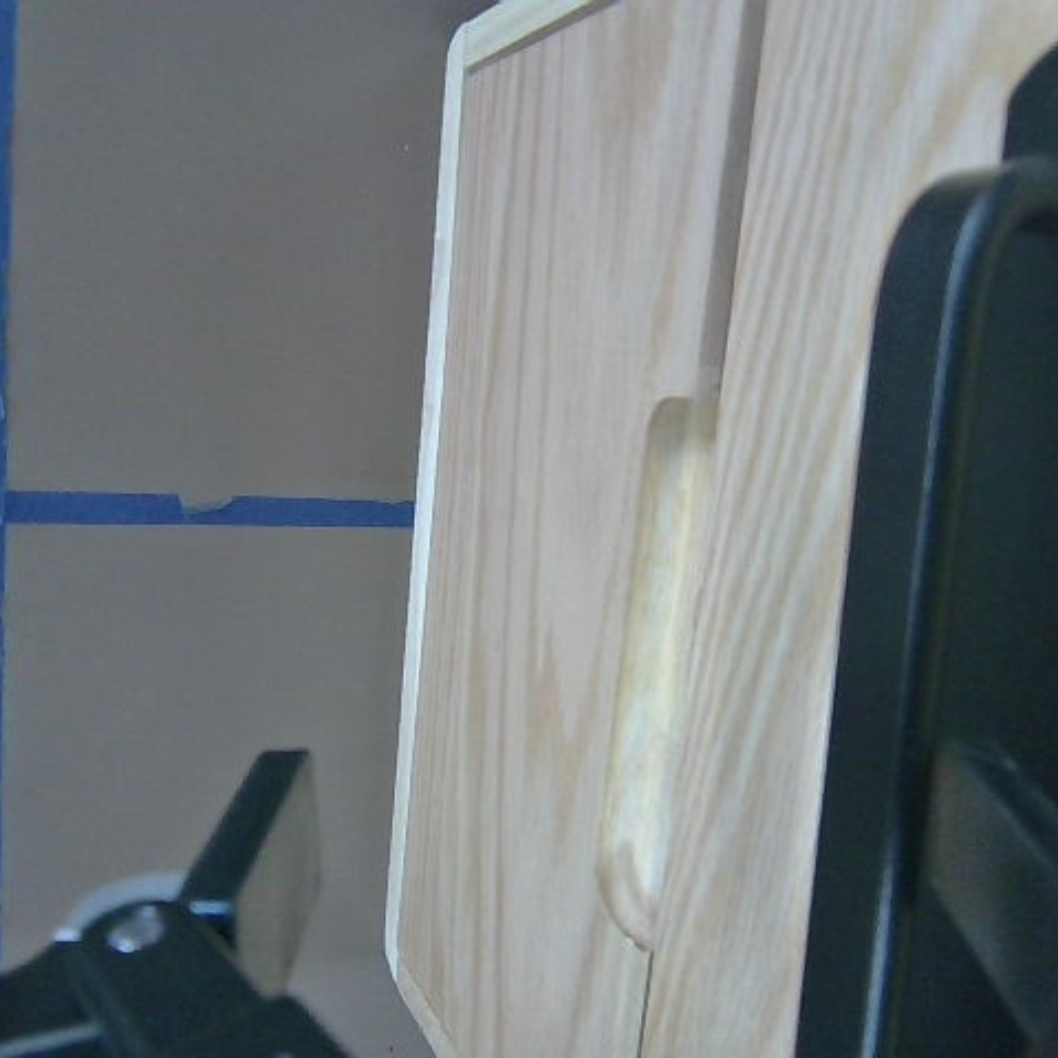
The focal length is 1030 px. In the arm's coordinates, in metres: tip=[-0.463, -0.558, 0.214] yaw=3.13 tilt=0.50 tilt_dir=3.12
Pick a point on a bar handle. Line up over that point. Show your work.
Bar handle: pixel (873, 664)
Going straight down, the gripper lands at: (290, 528)
Offset right in the picture ≈ 0.023 m
Offset up in the picture ≈ 0.023 m (as if seen from straight overhead; perspective puts the point's pixel below the landing spot)
Picture right, in the arm's axes = (cos(yaw), sin(yaw)) = (cos(3.13), sin(3.13)) = (-1.000, 0.012)
Picture up, in the arm's axes = (-sin(yaw), cos(yaw)) = (-0.012, -1.000)
Move = offset right × picture right + offset up × picture up = 0.023 × (-1.000, 0.012) + 0.023 × (-0.012, -1.000) = (-0.023, -0.023) m
Goal = tip + move = (-0.463, -0.558) + (-0.023, -0.023) = (-0.486, -0.581) m
Length of the move = √((-0.023)² + (-0.023)²) = 0.033 m
Lined up before the move (within 0.02 m)? 0.033 ≥ 0.02, so no
